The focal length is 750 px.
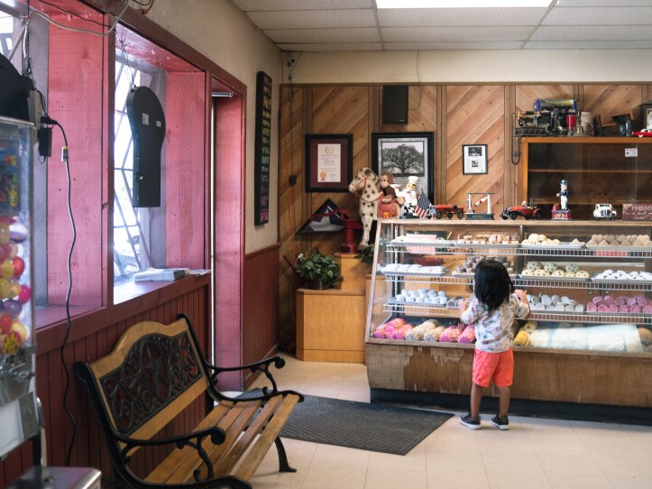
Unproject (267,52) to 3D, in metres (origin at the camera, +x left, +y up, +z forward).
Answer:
(0.54, 1.75, 6.86)

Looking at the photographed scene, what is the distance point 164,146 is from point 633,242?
10.7ft

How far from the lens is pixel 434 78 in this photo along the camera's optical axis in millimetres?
7461

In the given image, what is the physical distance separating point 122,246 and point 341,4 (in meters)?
2.61

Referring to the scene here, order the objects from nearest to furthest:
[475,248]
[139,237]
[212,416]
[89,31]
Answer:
[89,31]
[212,416]
[139,237]
[475,248]

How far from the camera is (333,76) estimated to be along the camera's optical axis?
7.52 metres

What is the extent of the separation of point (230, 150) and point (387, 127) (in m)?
2.24

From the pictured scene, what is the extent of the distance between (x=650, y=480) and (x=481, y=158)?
3922 millimetres

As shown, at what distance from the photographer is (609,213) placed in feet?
18.2

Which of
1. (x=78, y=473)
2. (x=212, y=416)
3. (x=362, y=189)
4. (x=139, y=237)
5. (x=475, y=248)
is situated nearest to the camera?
(x=78, y=473)

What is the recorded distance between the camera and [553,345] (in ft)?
17.3

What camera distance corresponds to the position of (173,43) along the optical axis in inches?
159

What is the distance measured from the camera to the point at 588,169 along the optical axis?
7257 millimetres

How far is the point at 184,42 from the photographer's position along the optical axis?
14.0 feet

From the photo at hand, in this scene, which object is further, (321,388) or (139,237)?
(321,388)

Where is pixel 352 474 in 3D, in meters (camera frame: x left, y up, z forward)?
(-0.15, -1.29, 4.24)

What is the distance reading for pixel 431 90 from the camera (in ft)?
24.6

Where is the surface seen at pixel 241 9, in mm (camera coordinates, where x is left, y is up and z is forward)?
(655, 1815, 5788)

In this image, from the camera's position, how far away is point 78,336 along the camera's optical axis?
2.93m

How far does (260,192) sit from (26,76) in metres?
3.83

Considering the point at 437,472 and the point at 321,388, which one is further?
the point at 321,388

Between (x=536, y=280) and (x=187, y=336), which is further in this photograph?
(x=536, y=280)

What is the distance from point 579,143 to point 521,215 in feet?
6.15
